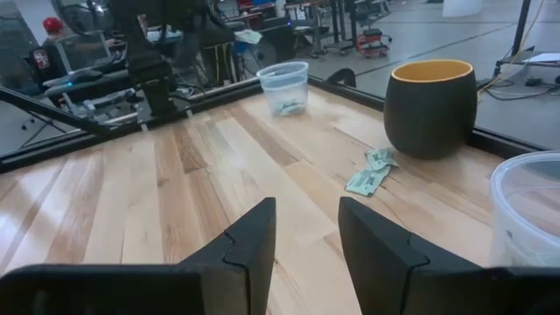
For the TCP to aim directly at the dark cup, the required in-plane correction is 15.4 centimetres to the right and 0.5 centimetres up.
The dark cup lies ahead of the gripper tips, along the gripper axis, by 21.8 centimetres.
